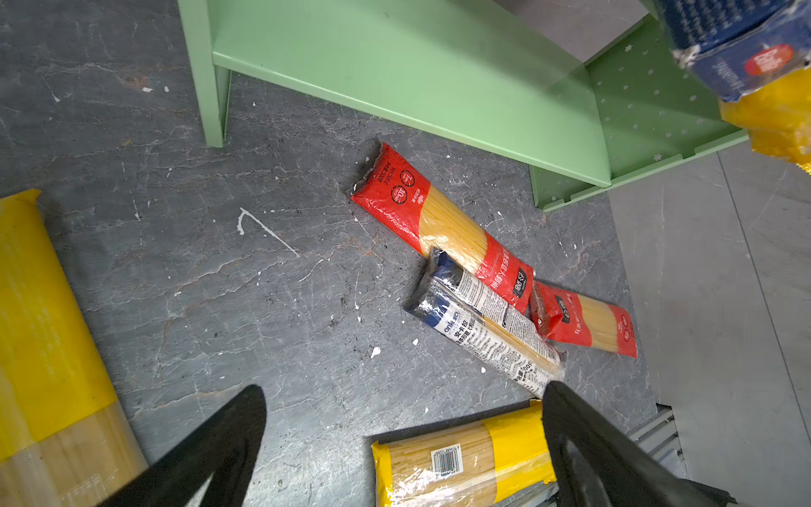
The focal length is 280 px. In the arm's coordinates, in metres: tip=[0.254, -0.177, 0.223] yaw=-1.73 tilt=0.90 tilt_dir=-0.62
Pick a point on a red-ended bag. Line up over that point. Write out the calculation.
Red-ended bag: at (398, 196)
Where the gripper would land: (292, 361)
Offset right in the image ≈ 0.095 m
Offset up in the image ≈ 0.169 m
Image right, in the arm's axes = (cos(yaw), sin(yaw)) = (cos(-1.73), sin(-1.73)) = (-0.159, -0.987)
Image up, in the arm's axes = (-sin(yaw), cos(yaw)) = (0.987, -0.159)
Move = offset right · image right + offset up · image up = 0.095 · (-0.159, -0.987) + 0.169 · (0.987, -0.159) = (0.152, -0.121) m
New position = tip + move = (0.254, -0.177) + (0.152, -0.121) = (0.406, -0.298) m
Distance to move = √(0.152² + (-0.121)²) = 0.194 m
Already lined up (within 0.02 m)? 0.194 ≥ 0.02, so no
